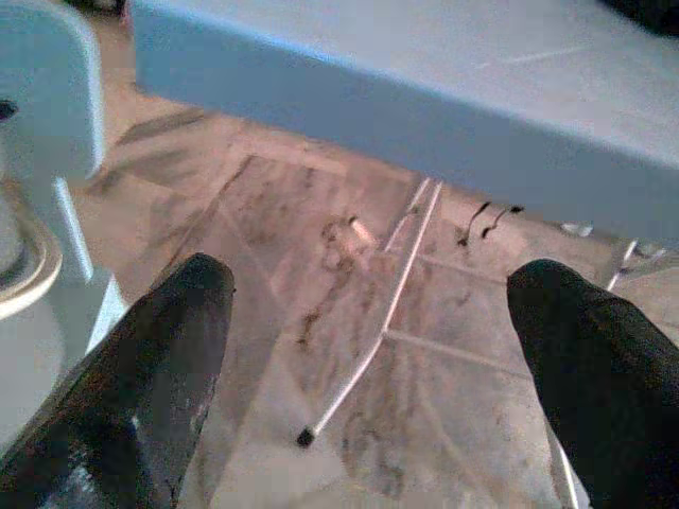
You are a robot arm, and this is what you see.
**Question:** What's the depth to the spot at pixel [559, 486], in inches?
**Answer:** Maybe 32.3 in.

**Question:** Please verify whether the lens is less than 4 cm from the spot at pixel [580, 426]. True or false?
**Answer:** false

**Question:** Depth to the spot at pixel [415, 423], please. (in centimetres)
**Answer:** The depth is 86.9 cm.

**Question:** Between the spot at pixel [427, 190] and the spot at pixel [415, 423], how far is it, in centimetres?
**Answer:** My estimate is 47.6 cm.

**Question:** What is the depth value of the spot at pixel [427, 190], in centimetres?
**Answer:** I'd estimate 72.0 cm.

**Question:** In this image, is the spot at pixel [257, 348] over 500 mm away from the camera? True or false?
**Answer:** true

